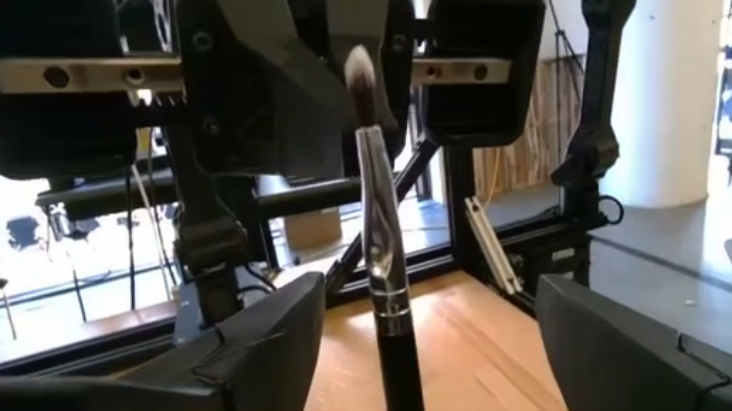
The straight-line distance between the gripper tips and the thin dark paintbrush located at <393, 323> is 21 millimeters.
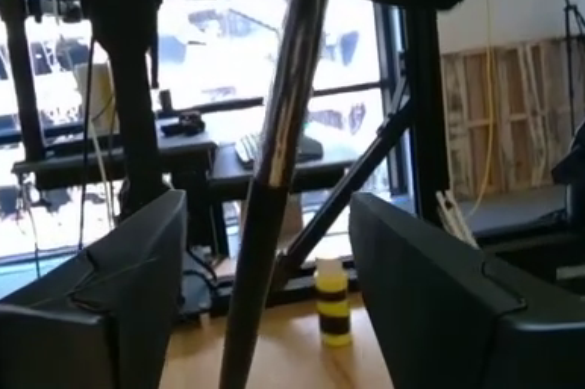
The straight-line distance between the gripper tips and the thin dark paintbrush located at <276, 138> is 27 millimeters.
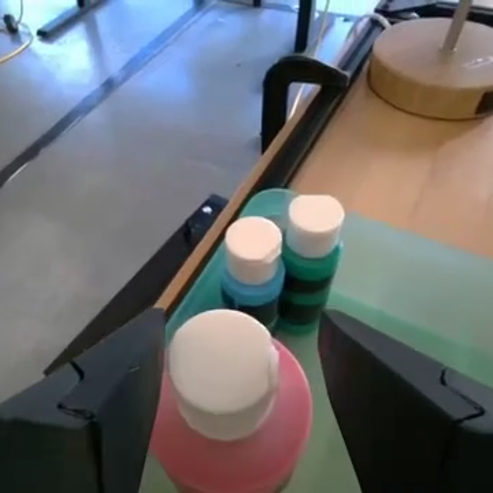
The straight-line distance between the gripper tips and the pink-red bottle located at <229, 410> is 20 millimeters.
